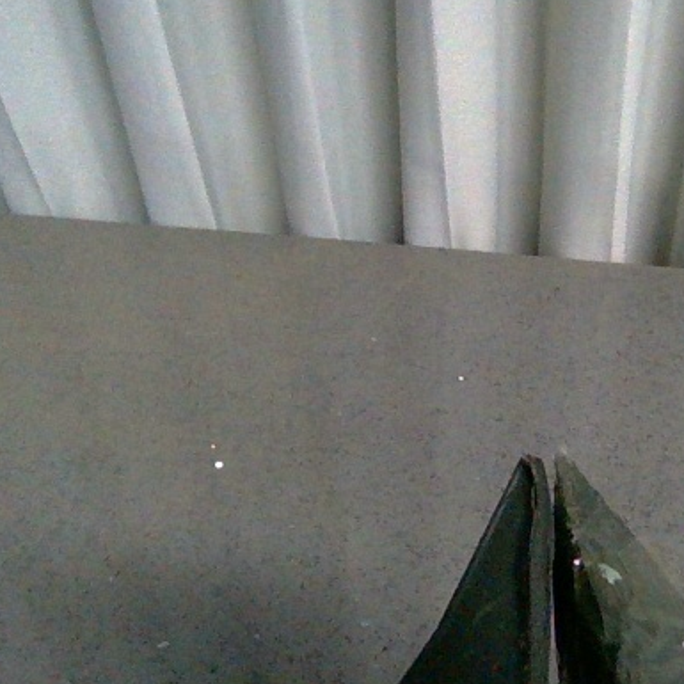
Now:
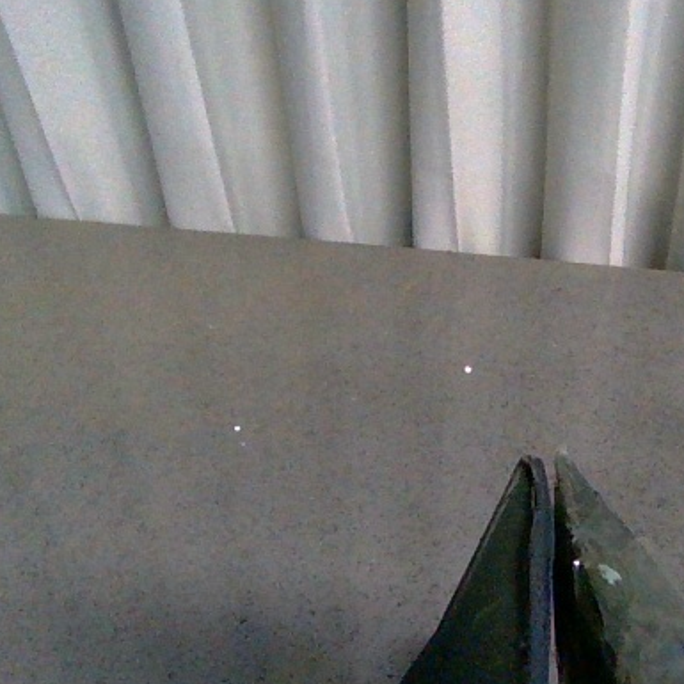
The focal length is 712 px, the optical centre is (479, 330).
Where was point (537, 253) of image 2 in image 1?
[534, 249]
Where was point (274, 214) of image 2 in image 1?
[258, 210]
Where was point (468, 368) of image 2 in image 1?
[461, 377]
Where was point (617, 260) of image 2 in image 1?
[619, 256]
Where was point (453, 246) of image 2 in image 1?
[446, 242]
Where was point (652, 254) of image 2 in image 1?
[656, 251]
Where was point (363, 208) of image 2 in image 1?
[351, 204]
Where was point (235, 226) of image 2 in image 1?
[217, 222]
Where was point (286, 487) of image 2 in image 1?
[266, 513]
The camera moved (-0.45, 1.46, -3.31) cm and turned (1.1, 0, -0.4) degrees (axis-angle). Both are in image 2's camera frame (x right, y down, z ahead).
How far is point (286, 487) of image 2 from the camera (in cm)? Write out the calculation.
In image 1: (266, 513)
Lens distortion: small
Without the rotation = (266, 513) rotated by (-1.1, 0, 0.4) degrees = (264, 526)
Disparity in y = 526 − 487 = 39 px
Pixels from centre = 526 − 330 = 196 px
Depth = (focal length × move down − pixels from centre × move ahead) ÷ disparity = (712 × 1.46 − 196 × (-3.31)) ÷ 39 = (1039.52 − (-648.76)) ÷ 39 = 1688.28 ÷ 39 = 43.3 cm
